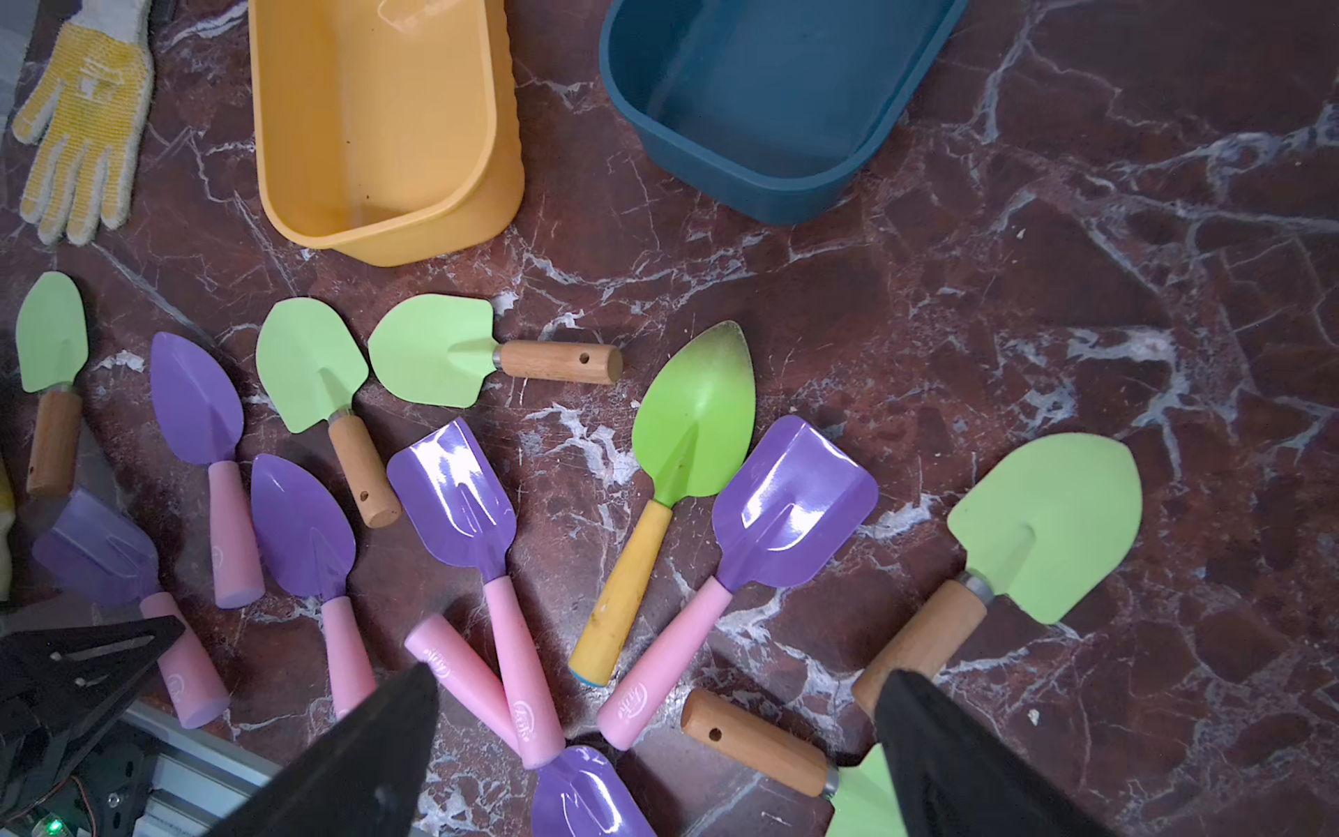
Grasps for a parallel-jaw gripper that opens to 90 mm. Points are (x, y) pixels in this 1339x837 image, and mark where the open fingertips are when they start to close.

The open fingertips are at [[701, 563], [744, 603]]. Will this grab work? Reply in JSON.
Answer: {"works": true}

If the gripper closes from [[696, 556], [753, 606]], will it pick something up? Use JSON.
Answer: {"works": true}

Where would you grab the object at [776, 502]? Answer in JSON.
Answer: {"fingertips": [[697, 558], [750, 606]]}

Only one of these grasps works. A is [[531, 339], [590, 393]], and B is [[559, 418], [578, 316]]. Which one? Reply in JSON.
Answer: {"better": "B", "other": "finger_hits_object"}

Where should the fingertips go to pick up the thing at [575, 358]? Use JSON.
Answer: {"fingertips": [[557, 400], [566, 332]]}

